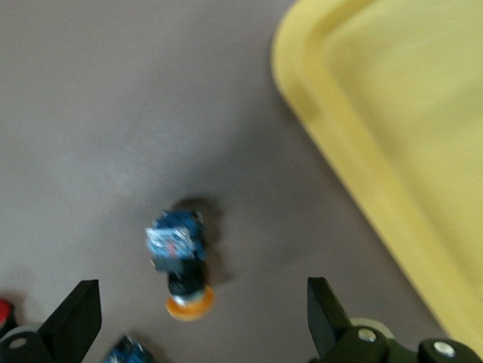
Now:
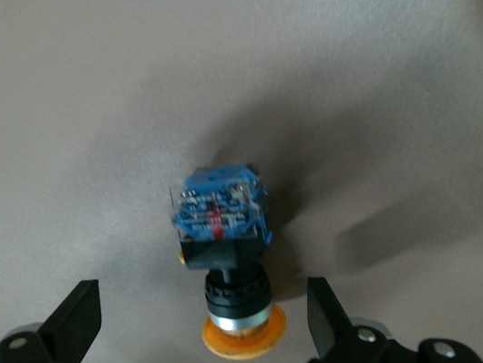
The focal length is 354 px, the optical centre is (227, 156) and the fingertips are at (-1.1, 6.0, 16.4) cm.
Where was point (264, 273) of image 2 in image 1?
[200, 272]
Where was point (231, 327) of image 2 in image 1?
[182, 303]
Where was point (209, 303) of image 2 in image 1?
[170, 289]
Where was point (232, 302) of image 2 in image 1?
[182, 290]
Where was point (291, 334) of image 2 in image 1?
[217, 305]
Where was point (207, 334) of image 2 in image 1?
[169, 306]
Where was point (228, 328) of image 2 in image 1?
[180, 303]
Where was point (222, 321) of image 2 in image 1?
[177, 299]
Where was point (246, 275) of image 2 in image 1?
[189, 276]
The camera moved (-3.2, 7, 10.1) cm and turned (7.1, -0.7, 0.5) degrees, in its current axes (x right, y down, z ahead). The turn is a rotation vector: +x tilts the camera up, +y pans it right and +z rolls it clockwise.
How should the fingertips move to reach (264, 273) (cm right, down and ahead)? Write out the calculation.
In image 1: (200, 272)
Lens distortion: small
Without the rotation = (200, 272) rotated by (-7.1, 0.7, -0.5) degrees = (204, 323)
Parallax in x = 204 − 264 = -60 px
Pixels from centre = 204 − 227 = -23 px
Depth = (focal length × move right − pixels from centre × move ahead) / parallax = (354 × (-3.2) − (-23) × 10.1) / (-60) = (-1132.8 − (-232.3)) / (-60) = -900.5 / (-60) = 15.0 cm
Right of the camera = (x − centre x) × depth / focal length = (264 − 227) × 15.0 / 354 = 1.6 cm
Down from the camera = (y − centre y) × depth / focal length = (273 − 156) × 15.0 / 354 = 5.0 cm
Offset = (right, down, depth) − fingertips = (1.6, 5.0, 15.0) − (-1.1, 6.0, 16.4) = (2.7, -1.0, -1.4) cm
Between the fingers? maybe
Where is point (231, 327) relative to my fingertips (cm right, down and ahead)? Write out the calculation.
In image 1: (182, 303)
Lens distortion: small
Without the rotation = (182, 303) rotated by (-7.1, 0.7, -0.5) degrees = (185, 358)
Parallax in x = 185 − 231 = -46 px
Pixels from centre = 185 − 227 = -42 px
Depth = (focal length × move right − pixels from centre × move ahead) / parallax = (354 × (-3.2) − (-42) × 10.1) / (-46) = (-1132.8 − (-424.2)) / (-46) = -708.6 / (-46) = 15.4 cm
Right of the camera = (x − centre x) × depth / focal length = (231 − 227) × 15.4 / 354 = 0.2 cm
Down from the camera = (y − centre y) × depth / focal length = (327 − 156) × 15.4 / 354 = 7.4 cm
Offset = (right, down, depth) − fingertips = (0.2, 7.4, 15.4) − (-1.1, 6.0, 16.4) = (1.3, 1.4, -1.0) cm
Between the fingers? maybe
